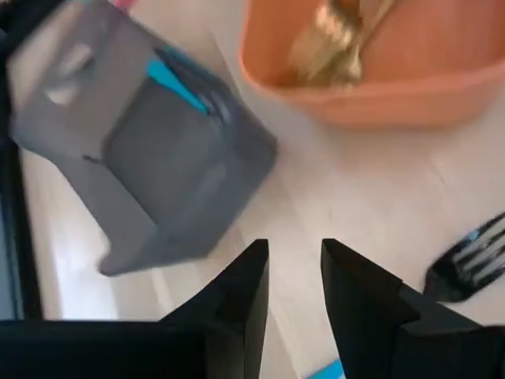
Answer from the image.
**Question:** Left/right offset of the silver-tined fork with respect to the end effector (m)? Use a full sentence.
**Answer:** To be in line with the silver-tined fork, the fingertips should slide 0.114 meters right.

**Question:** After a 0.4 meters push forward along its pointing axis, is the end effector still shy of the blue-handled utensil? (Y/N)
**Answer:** N.

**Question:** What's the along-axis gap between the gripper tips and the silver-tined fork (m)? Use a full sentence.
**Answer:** The approach-axis offset between the TCP and the silver-tined fork is 0.068 meters.

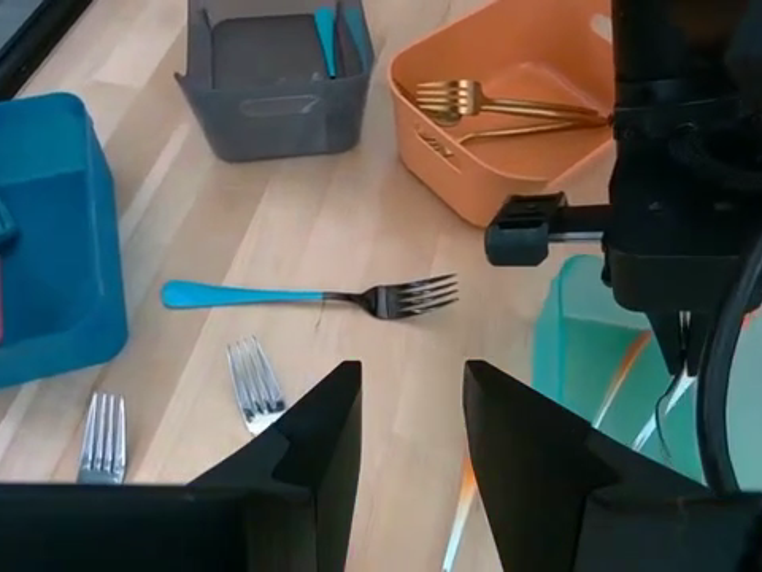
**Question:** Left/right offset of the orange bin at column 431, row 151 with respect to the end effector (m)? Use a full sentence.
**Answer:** To be in line with the orange bin at column 431, row 151, the fingertips should slide 0.036 meters right.

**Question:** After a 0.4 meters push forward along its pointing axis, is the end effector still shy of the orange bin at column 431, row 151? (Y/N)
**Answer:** N.

